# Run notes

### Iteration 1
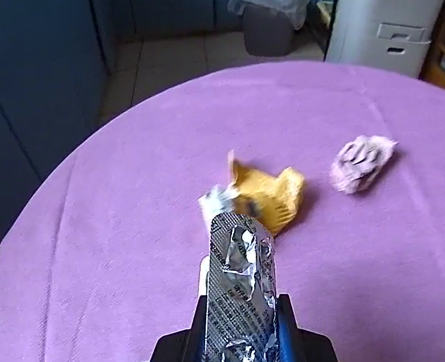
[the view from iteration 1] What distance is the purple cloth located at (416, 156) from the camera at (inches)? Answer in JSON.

{"estimate_in": 9.9}

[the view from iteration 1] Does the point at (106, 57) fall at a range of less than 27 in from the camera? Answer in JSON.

{"estimate": false}


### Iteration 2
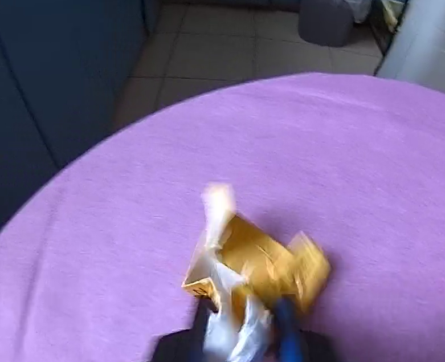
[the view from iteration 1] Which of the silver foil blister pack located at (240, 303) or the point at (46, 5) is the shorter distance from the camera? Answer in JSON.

{"estimate": "silver foil blister pack located at (240, 303)"}

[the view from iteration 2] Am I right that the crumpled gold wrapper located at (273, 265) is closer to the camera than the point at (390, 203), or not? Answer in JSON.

{"estimate": true}

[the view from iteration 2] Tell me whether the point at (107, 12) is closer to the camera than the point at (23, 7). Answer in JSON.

{"estimate": false}

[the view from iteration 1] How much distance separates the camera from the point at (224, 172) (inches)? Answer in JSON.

{"estimate_in": 9.7}

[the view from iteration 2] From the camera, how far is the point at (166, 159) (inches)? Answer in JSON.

{"estimate_in": 6.9}

